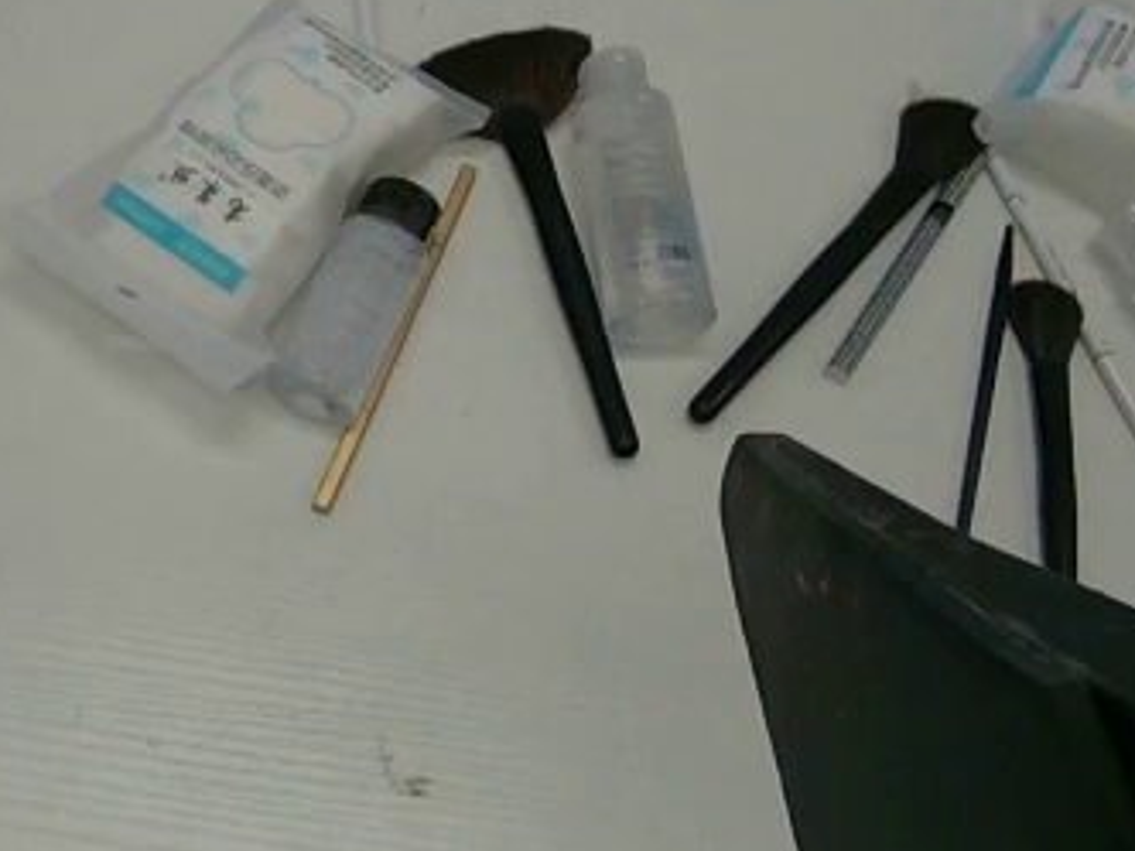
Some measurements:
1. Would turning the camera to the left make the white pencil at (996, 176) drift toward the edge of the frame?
Yes.
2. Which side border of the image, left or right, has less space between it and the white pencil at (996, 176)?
Right.
